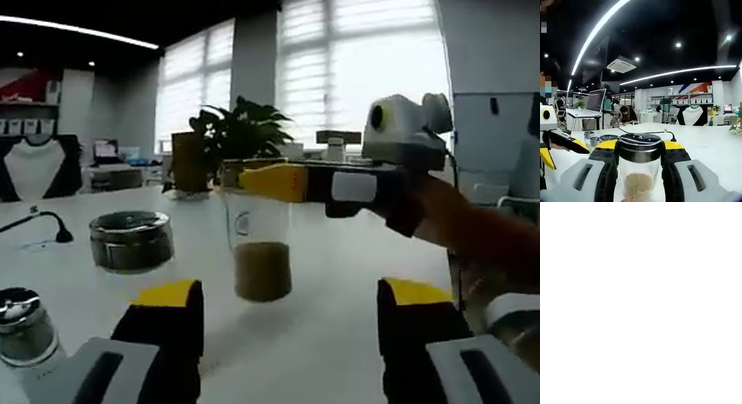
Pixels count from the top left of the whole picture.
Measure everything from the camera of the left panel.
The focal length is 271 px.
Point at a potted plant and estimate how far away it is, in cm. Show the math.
Position in the image: (229, 134)
Edges: (202, 144), (286, 116)
Size in pixels = sqrt((286 - 202)**2 + (144 - 116)**2) = 89 px
Actual size ~ 32.9 cm
Distance = focal length * actual size / size in pixels = 271 * 32.9 / 89 = 100.2 cm
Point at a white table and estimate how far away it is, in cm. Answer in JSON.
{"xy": [310, 372], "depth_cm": 15.8}
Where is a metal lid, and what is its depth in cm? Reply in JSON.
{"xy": [130, 241], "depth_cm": 12.1}
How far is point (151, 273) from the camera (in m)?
0.13
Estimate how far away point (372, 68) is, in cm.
228.1
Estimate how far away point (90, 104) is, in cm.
393.0
